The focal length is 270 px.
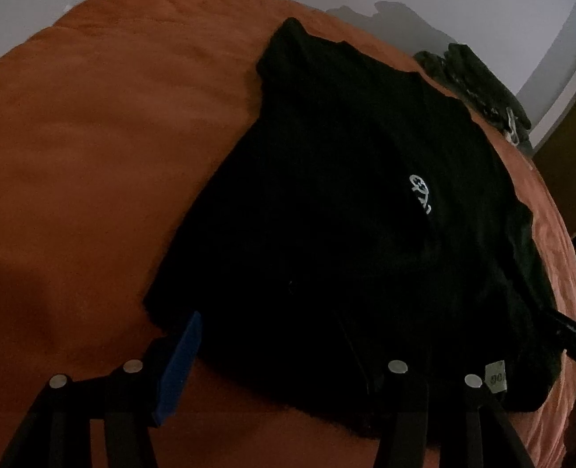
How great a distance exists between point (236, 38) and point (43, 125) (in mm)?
300

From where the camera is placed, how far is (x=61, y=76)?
188 millimetres

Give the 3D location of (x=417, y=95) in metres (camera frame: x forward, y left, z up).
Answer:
(0.411, -0.239, 0.250)

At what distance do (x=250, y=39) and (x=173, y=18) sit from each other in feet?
0.513

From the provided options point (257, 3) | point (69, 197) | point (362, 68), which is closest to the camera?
point (69, 197)

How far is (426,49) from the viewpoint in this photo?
0.823 m

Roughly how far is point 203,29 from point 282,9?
337mm

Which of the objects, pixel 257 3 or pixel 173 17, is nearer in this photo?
pixel 173 17

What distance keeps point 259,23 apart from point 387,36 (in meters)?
0.734

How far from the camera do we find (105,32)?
0.870 feet

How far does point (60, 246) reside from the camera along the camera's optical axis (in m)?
0.112

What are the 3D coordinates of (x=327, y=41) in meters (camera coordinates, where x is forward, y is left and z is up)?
(0.413, -0.079, 0.354)

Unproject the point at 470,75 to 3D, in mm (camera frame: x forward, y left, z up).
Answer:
(599, -573, 485)

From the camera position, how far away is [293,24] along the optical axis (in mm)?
416

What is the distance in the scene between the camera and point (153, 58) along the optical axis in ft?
0.791

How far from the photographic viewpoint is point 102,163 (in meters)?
0.147

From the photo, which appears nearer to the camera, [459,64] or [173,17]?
[173,17]

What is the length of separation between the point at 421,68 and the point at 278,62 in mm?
615

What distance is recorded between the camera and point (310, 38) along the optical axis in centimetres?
39.0

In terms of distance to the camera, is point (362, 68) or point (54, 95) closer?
point (54, 95)

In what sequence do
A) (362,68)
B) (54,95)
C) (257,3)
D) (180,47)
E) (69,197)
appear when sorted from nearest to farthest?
1. (69,197)
2. (54,95)
3. (180,47)
4. (362,68)
5. (257,3)

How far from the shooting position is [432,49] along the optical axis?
814 mm

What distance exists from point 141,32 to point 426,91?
0.525 meters
